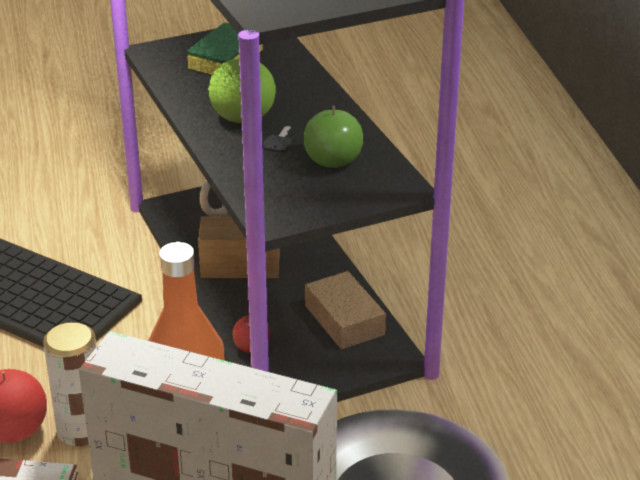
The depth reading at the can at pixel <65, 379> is 1.41 metres.
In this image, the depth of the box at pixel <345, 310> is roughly 1.59 metres.
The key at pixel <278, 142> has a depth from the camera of 1.51 metres.
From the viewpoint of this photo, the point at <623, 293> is 1.69 metres away.
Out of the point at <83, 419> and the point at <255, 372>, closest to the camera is the point at <255, 372>.
